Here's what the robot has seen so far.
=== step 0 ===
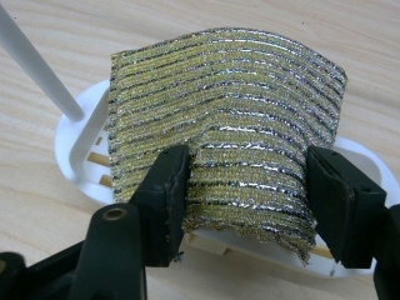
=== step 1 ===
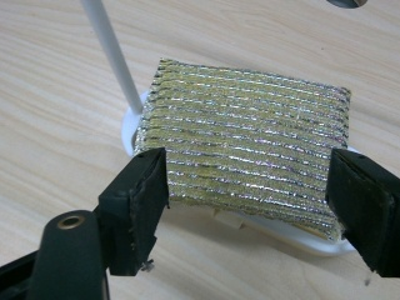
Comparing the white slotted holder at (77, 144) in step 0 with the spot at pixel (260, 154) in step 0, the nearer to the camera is the spot at pixel (260, 154) in step 0.
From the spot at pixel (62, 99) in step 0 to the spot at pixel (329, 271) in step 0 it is 0.139 metres.
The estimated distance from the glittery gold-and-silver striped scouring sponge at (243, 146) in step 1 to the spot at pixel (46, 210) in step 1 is 0.133 metres.
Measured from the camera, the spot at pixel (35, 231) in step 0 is 0.143 metres away.
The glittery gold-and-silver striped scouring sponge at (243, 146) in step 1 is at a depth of 0.144 metres.
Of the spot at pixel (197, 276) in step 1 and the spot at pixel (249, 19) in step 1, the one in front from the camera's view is the spot at pixel (197, 276) in step 1.
